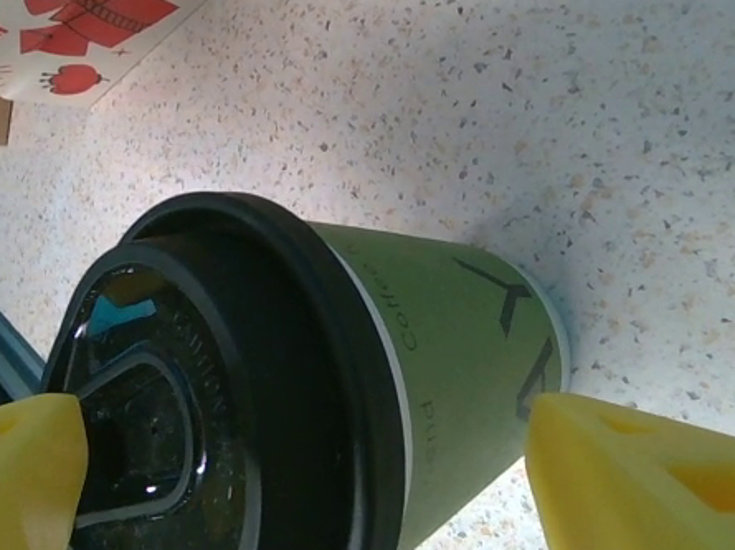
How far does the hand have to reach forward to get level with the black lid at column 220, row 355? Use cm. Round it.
The black lid at column 220, row 355: 1 centimetre.
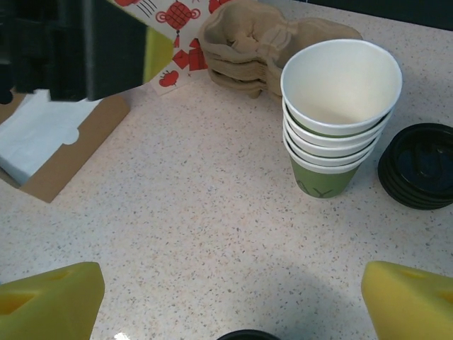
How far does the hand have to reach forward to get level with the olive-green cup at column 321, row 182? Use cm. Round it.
The olive-green cup at column 321, row 182: 19 centimetres.
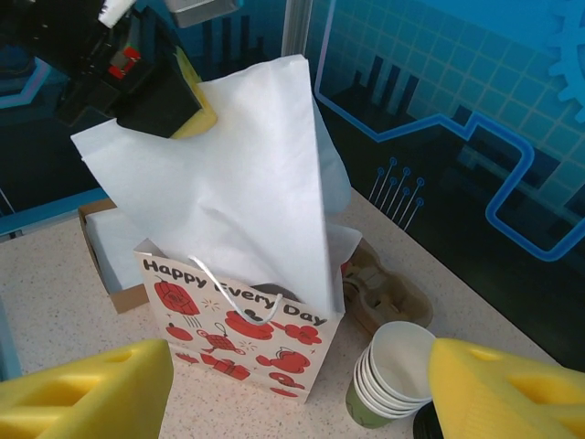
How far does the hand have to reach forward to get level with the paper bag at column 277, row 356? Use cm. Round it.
The paper bag at column 277, row 356: 24 centimetres.
